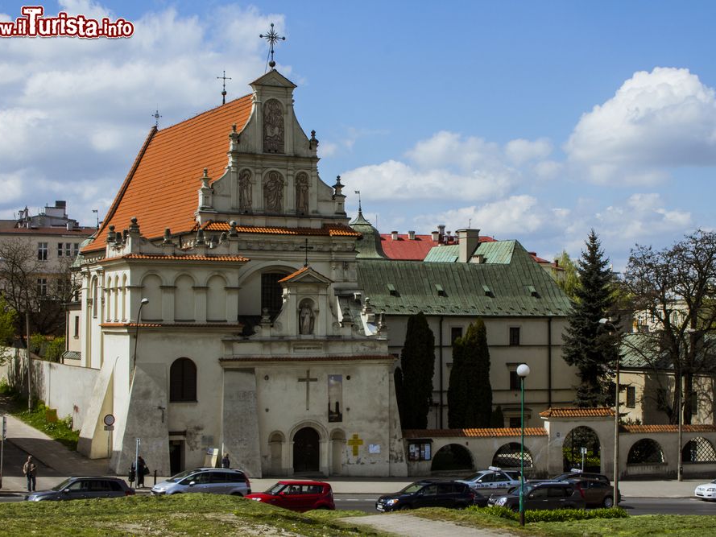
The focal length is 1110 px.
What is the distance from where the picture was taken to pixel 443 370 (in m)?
64.6

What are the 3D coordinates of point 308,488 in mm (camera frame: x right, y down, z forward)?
(-1685, 7544, 38085)

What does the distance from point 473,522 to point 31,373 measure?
4396 centimetres

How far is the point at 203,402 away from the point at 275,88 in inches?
629

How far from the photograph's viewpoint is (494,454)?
52926mm

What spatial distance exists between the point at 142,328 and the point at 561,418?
20.2 meters

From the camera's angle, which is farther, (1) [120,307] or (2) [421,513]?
(1) [120,307]

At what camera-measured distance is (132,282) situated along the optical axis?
49.6 meters

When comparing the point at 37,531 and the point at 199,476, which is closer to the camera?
the point at 37,531

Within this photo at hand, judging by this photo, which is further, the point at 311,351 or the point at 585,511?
the point at 311,351

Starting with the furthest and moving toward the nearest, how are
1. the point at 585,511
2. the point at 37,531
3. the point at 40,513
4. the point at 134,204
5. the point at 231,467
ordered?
1. the point at 134,204
2. the point at 231,467
3. the point at 585,511
4. the point at 40,513
5. the point at 37,531

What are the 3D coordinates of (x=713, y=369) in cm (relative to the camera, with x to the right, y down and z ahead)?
(1882, 532, 5843)

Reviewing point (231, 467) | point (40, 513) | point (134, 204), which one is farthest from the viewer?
point (134, 204)

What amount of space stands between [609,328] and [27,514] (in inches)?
1571

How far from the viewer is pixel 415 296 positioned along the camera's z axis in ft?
218

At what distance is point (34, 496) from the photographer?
3622 centimetres

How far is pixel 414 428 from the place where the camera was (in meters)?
57.7

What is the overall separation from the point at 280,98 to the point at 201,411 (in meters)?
16.0

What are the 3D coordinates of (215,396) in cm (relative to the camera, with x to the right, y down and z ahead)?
(-648, 582, 5049)

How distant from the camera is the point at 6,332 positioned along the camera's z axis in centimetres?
7171

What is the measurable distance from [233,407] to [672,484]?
840 inches

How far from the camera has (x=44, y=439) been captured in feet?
184

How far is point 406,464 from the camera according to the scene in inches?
2059
